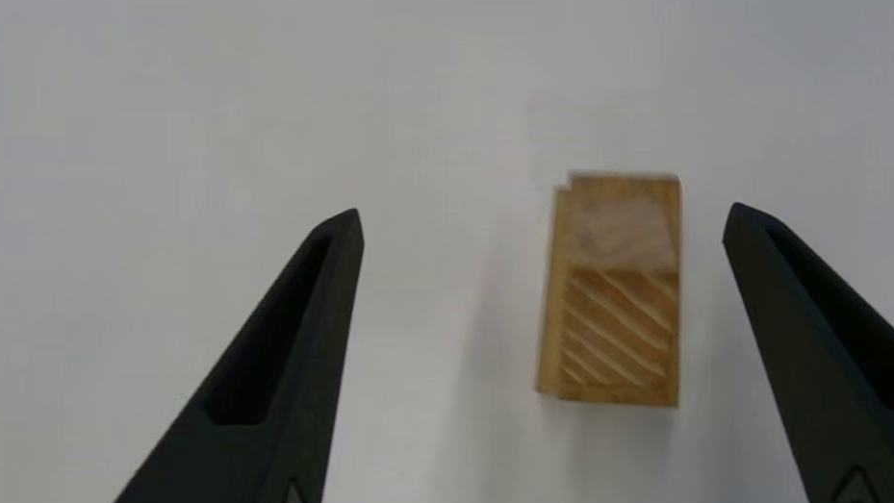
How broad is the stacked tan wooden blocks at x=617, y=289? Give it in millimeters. It measures about 35 mm.
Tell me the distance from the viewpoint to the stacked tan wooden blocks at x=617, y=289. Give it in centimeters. Roughly 16.1 cm from the viewpoint.
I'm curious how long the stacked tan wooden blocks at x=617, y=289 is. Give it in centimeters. 6.0 cm.
